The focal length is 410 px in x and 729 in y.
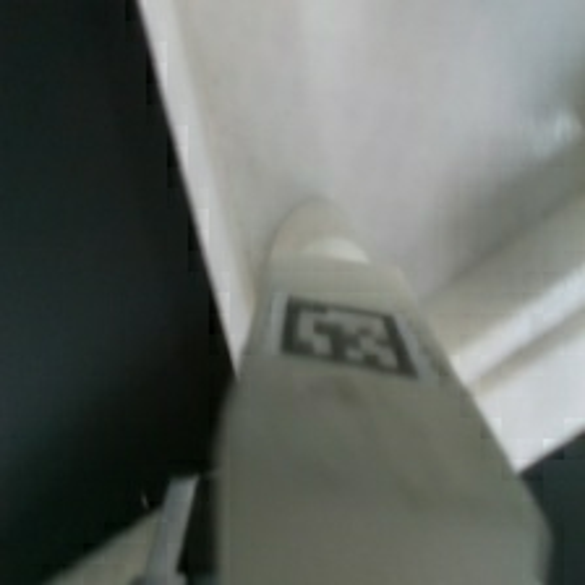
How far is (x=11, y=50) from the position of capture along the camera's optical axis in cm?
11.9

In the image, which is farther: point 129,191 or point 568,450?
point 568,450

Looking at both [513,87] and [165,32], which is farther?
[513,87]

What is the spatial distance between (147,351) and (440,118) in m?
0.108

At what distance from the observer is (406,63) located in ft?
0.432

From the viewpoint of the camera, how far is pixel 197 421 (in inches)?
5.89

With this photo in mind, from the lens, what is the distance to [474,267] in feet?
0.488

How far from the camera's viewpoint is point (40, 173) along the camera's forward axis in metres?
0.127

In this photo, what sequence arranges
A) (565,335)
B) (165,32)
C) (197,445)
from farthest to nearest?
(197,445)
(565,335)
(165,32)

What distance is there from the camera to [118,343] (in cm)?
14.0

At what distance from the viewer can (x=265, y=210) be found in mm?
136

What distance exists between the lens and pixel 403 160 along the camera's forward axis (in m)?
0.138

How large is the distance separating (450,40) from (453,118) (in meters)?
0.014

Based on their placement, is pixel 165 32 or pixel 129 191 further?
pixel 129 191

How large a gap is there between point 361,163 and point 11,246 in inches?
4.43

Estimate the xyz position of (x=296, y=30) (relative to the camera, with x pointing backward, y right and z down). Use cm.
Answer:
(-12.6, 0.0, -4.4)

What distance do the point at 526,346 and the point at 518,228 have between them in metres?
0.032

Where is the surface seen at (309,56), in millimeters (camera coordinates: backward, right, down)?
(-128, 4, -40)

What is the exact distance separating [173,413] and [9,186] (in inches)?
2.56

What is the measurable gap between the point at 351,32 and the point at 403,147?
0.091 ft

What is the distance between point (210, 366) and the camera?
0.146m

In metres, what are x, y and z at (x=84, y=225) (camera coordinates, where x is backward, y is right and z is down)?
(-0.131, -0.067, -0.011)

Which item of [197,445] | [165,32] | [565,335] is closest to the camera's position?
[165,32]
